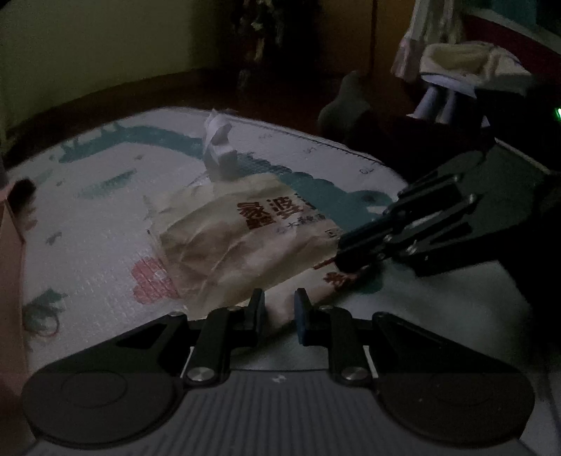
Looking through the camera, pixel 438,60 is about fifty-two centimetres away.
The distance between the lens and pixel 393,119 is forty-one centimetres.
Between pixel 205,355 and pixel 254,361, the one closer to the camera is pixel 205,355.
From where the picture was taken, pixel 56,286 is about seventeen centimetres away.
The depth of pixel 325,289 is eighteen centimetres.
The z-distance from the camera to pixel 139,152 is forty-two centimetres.
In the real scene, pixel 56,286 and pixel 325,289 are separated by twenty-four centimetres, point to point.
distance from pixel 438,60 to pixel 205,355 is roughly eighty-five centimetres
